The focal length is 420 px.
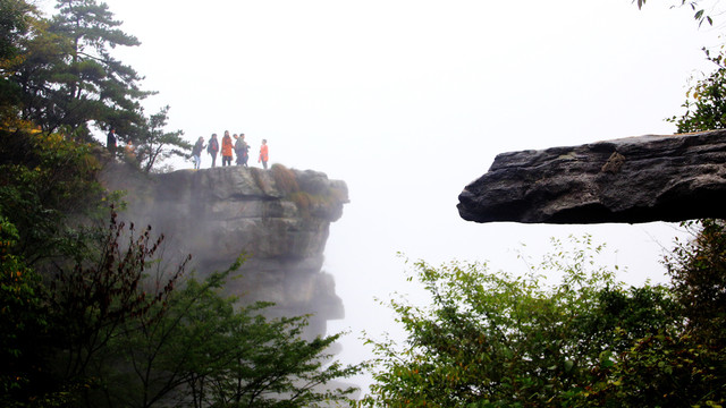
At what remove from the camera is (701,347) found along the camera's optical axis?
14.2ft

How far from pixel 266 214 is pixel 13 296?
788 inches

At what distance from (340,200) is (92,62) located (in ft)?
58.0

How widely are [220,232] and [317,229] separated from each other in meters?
6.81

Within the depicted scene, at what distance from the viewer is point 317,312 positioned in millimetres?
32188

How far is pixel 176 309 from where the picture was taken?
10.8 m

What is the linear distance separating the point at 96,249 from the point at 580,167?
1169 centimetres

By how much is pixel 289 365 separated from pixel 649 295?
26.7ft

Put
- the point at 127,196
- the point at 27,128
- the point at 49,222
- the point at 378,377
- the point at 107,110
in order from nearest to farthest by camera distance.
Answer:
the point at 378,377
the point at 49,222
the point at 27,128
the point at 107,110
the point at 127,196

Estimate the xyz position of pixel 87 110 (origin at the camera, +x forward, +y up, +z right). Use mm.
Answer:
(17969, 4047, -11895)

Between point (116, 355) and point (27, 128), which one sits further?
point (27, 128)

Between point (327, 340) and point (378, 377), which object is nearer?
point (378, 377)

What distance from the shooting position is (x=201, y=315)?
1203cm

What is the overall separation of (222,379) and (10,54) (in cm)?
1067

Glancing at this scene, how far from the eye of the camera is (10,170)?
37.7 ft

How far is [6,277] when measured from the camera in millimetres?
6395

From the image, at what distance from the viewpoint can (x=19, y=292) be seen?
22.0ft

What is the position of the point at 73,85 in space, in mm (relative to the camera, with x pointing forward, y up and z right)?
(18484, 5273, -12892)

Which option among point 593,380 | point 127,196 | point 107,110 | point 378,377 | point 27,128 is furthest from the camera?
point 127,196

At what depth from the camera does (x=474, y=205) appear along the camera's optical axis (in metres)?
5.91

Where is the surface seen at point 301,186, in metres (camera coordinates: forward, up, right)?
(29.67, 1.26, -4.41)

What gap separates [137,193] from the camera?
76.5 ft
